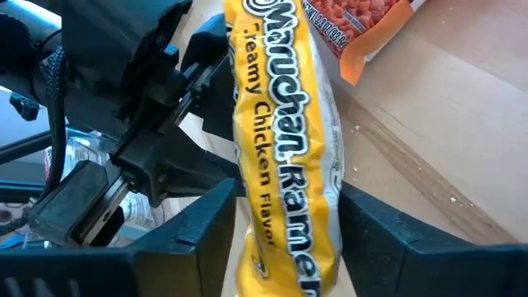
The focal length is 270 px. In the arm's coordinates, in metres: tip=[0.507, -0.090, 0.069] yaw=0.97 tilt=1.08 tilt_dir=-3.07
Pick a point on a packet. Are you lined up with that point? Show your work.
Packet: at (285, 140)
Going straight down, the gripper lands at: (366, 211)
Offset right in the picture: about 0.023 m (measured parallel to the ground, though from here the point appears left of the landing spot)
Offset up in the picture: about 0.009 m
Picture right, in the arm's axes = (cos(yaw), sin(yaw)) = (cos(0.97), sin(0.97)) = (0.565, 0.825)
Picture up, in the arm's axes = (-sin(yaw), cos(yaw)) = (-0.825, 0.565)
Move = offset right * picture right + offset up * picture up = 0.023 * (0.565, 0.825) + 0.009 * (-0.825, 0.565) = (0.006, 0.024) m
New position = tip + move = (0.507, -0.090) + (0.006, 0.024) = (0.513, -0.066) m
Distance to move = sqrt(0.006^2 + 0.024^2) = 0.025 m
Lined up (within 0.02 m)? 0.025 >= 0.02, so no
